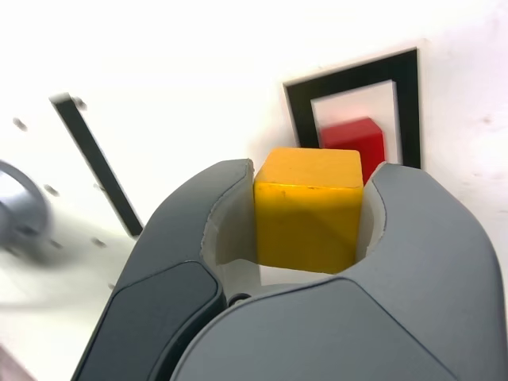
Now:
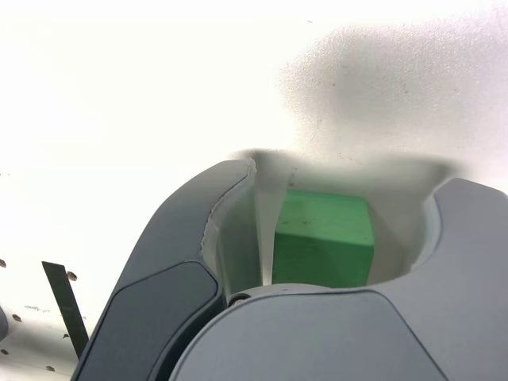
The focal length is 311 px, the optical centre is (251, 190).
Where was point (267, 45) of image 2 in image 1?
out of view
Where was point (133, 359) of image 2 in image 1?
on the gripper
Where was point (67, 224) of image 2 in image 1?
[56, 34]
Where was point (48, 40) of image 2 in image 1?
out of view
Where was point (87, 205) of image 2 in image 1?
out of view
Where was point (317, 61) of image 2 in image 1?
out of view
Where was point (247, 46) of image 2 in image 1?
out of view
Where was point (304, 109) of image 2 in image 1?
out of view
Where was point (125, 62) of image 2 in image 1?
out of view
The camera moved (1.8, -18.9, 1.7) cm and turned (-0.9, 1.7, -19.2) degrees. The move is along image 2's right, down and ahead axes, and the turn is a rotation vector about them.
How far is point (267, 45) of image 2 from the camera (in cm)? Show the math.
Match in image 1: out of view, so can't triangulate
Depth by eye ≈ 13.3 cm
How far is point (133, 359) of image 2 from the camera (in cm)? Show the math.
Match in image 1: it moves with the camera, so can't triangulate
Depth by eye ≈ 5.8 cm
